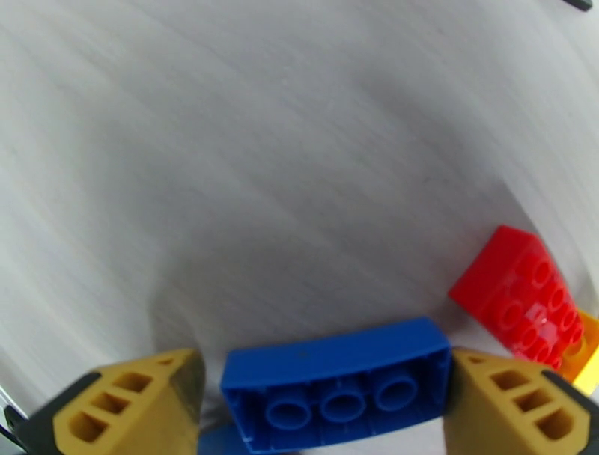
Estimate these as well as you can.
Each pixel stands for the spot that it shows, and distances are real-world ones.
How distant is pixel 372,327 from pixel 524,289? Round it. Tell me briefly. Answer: Straight-line distance, pixel 524,289 to pixel 372,327: 5 cm.
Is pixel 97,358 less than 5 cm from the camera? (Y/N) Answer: N
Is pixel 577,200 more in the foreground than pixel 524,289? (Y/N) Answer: N
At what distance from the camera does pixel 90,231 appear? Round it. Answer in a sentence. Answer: Looking through the camera, pixel 90,231 is about 8 cm away.
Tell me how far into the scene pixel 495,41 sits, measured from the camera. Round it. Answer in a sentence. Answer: Pixel 495,41 has a depth from the camera of 8 cm.
